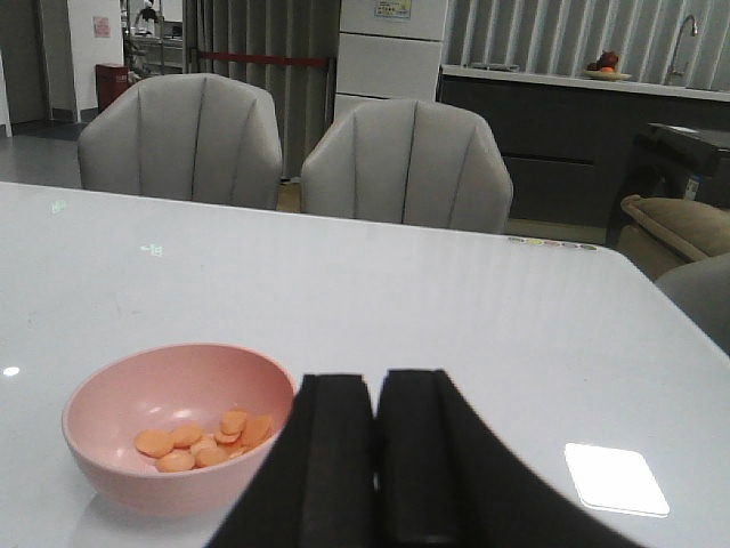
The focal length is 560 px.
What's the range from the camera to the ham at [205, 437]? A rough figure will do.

39 centimeters

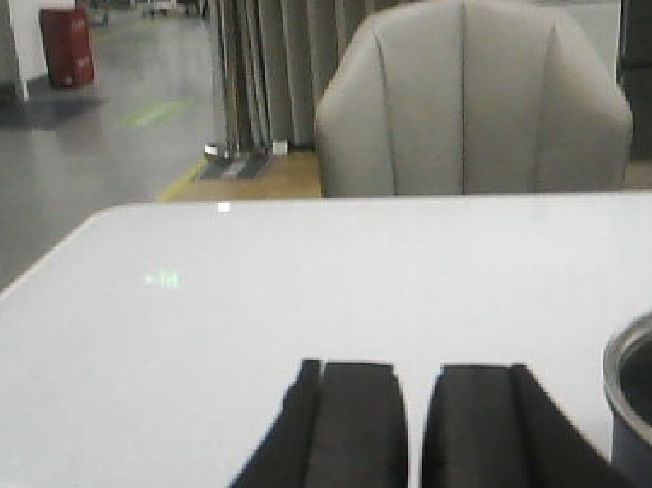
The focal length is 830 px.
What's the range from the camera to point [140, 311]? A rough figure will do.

66 centimeters

